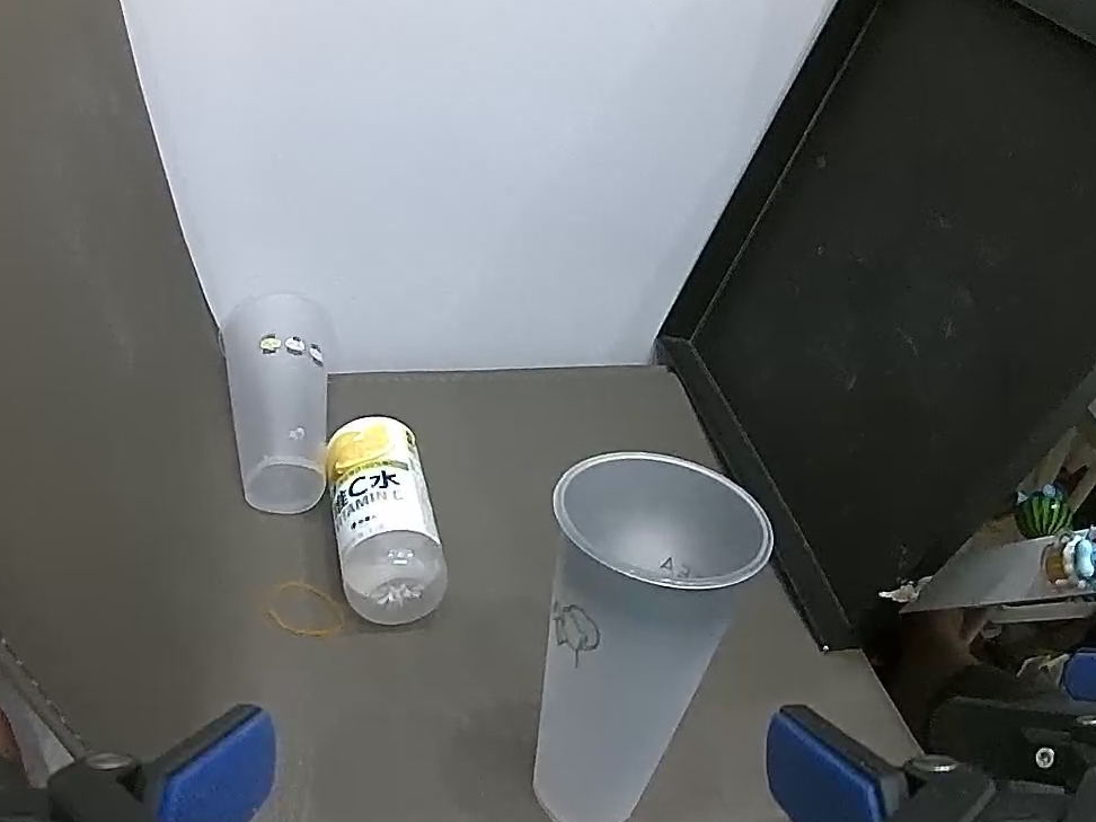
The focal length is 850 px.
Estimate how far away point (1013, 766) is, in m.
0.172
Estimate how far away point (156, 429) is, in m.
0.412
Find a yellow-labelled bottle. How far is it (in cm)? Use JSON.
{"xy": [381, 519], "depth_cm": 48.0}
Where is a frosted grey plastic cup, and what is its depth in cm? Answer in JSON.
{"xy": [624, 633], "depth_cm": 31.4}
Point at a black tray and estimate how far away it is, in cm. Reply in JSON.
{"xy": [962, 271], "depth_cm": 47.6}
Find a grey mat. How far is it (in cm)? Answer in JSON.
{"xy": [511, 813], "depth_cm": 42.2}
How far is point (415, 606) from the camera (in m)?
0.492
